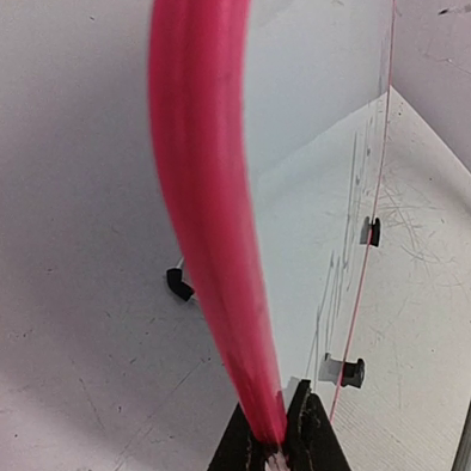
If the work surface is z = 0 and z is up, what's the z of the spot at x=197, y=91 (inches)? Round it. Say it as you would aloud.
Nine inches
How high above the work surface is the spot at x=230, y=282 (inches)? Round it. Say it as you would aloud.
Nine inches
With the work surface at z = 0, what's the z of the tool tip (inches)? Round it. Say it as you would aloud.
Seven inches
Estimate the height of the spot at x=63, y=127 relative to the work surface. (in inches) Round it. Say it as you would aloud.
Zero inches
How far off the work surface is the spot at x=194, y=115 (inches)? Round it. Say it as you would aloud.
Nine inches
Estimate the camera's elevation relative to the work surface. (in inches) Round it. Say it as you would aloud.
Ten inches
